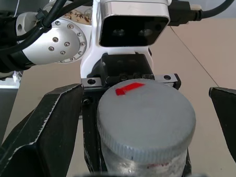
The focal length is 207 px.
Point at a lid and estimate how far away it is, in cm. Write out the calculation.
Pixel: (146, 118)
Opposite edges: (97, 120), (195, 120)
Span in the image = 195 - 97 = 98 px
Actual span ≈ 4.4 cm
Distance from the camera = focal length × actual span / span in the image = 207 × 4.4 / 98 = 9.3 cm
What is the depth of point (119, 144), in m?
0.081
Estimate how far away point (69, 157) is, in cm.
7.7
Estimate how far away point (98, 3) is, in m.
0.120
